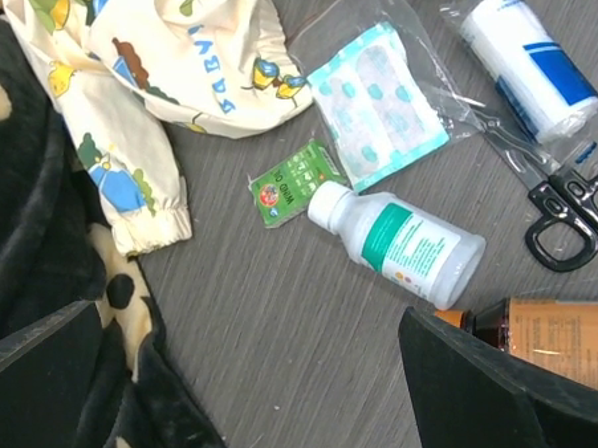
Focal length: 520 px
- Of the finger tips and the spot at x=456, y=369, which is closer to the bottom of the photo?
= the spot at x=456, y=369
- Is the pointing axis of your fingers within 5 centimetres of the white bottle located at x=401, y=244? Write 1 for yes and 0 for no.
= 0
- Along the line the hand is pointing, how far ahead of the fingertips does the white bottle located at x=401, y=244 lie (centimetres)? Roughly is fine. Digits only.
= 10
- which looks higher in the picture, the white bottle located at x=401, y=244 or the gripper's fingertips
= the white bottle located at x=401, y=244
